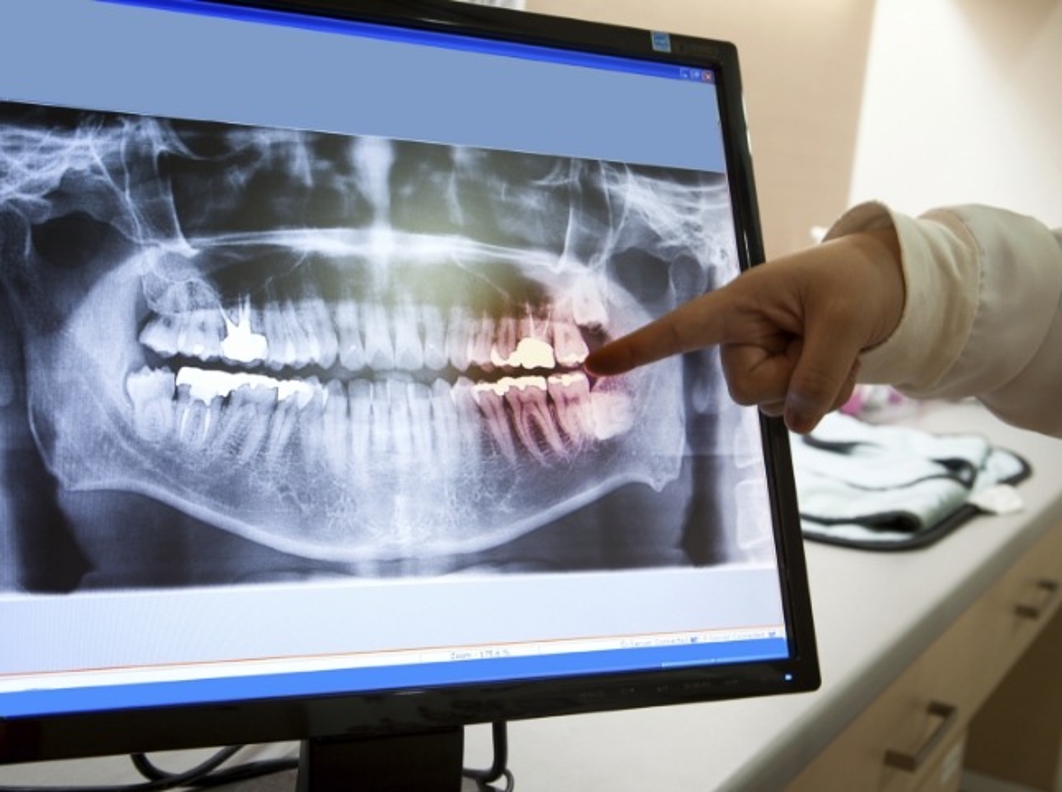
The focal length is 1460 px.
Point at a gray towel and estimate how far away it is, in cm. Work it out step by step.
Position in the image: (893, 481)
Edges: (797, 486), (1028, 473)
Size in pixels = √((1028 - 797)² + (486 - 473)²) = 231 px
Real size ≈ 23.0 cm
Depth = focal length · real size / size in pixels = 1460 · 23.0 / 231 = 145.4 cm
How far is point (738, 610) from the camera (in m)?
0.80
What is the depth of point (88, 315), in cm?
69.5
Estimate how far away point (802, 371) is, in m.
0.81
